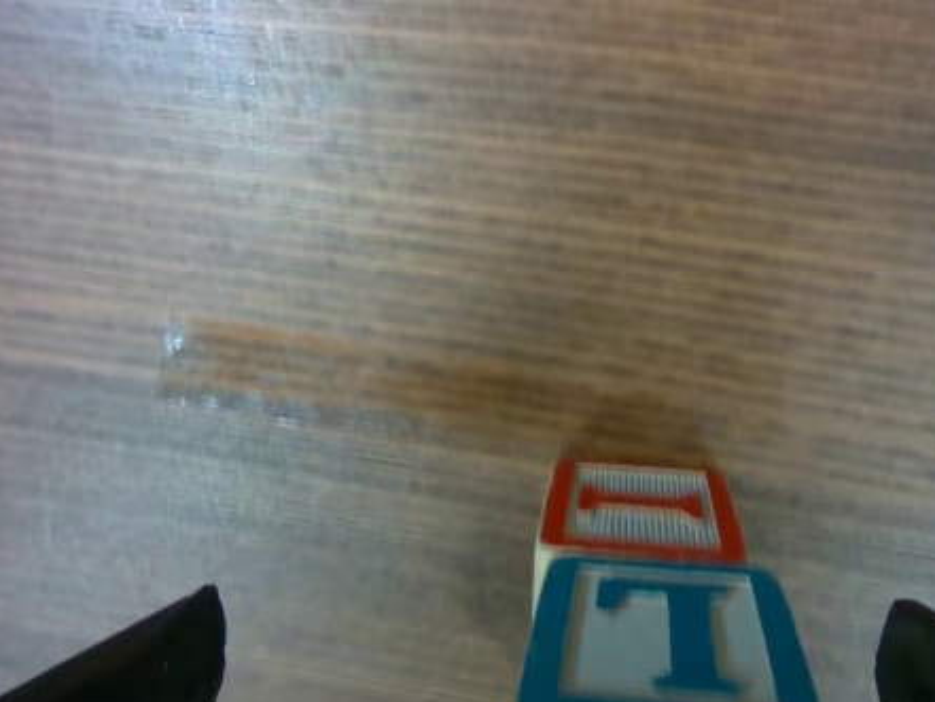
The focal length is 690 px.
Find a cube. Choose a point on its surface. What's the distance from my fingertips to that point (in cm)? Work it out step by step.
Where the fingertips would meet: at (549, 632), depth ≈ 9.5 cm
Cube: at (664, 658), depth ≈ 7.6 cm
Forward = object depth − fingertip depth = 7.6 − 9.5 = -1.9 cm
Right of the fingertips ≈ 1.3 cm
Down from the fingertips ≈ -0.4 cm
Distance = √(forward² + right² + down²) = √((-1.9)² + 1.3² + (-0.4)²) = 2.3 cm
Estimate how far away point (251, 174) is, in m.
0.114
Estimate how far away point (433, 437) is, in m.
0.126
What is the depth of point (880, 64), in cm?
9.9
